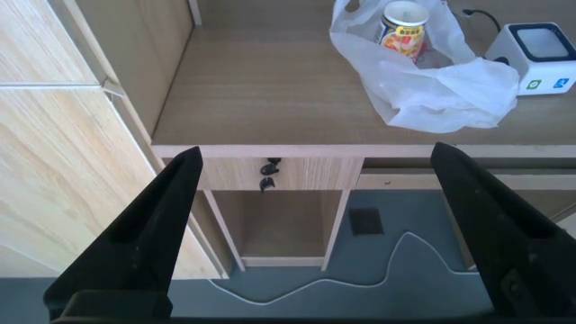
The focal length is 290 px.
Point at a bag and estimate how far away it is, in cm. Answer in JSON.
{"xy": [448, 93], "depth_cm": 37.5}
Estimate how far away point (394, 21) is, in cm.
44.1
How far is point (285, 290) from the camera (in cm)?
105.0
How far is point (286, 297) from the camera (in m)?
1.036
